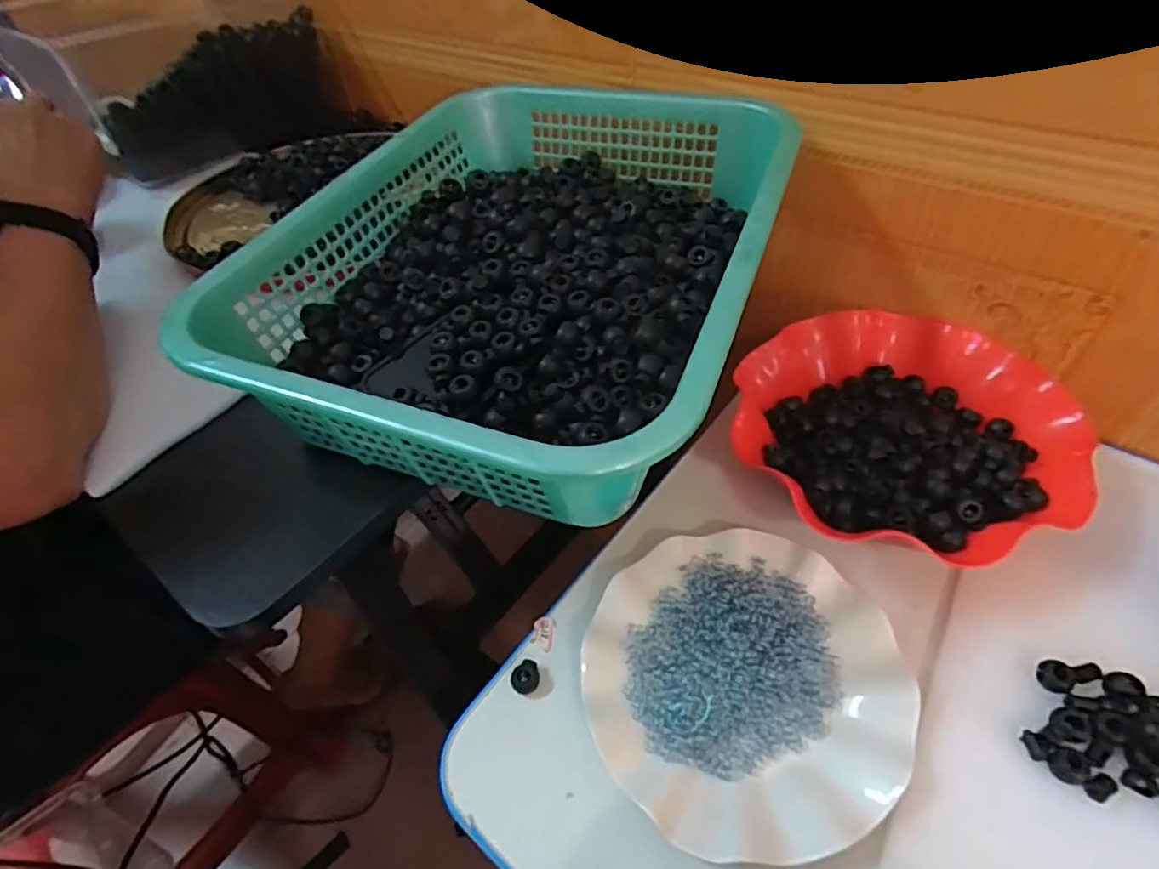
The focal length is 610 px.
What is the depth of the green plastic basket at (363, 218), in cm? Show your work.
Opposite edges: (166, 311), (743, 311)
True size ≈ 39.5 cm
Size in pixels = 743 - 166 = 577 px
Distance = focal length · true size / size in pixels = 610 · 39.5 / 577 = 41.8 cm
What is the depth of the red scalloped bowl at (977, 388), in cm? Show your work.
Opposite edges: (738, 395), (1096, 478)
True size ≈ 26.6 cm
Size in pixels = √((1096 - 738)² + (478 - 395)²) = 367 px
Distance = focal length · true size / size in pixels = 610 · 26.6 / 367 = 44.2 cm
